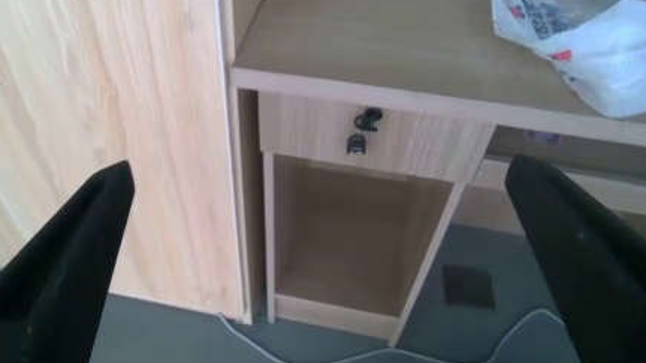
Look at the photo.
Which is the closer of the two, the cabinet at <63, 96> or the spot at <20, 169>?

the cabinet at <63, 96>

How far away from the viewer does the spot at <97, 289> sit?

10.1 centimetres

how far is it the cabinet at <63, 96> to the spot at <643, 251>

68.1 centimetres

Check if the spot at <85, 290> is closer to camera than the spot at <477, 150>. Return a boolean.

true

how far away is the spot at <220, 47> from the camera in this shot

55.7 centimetres

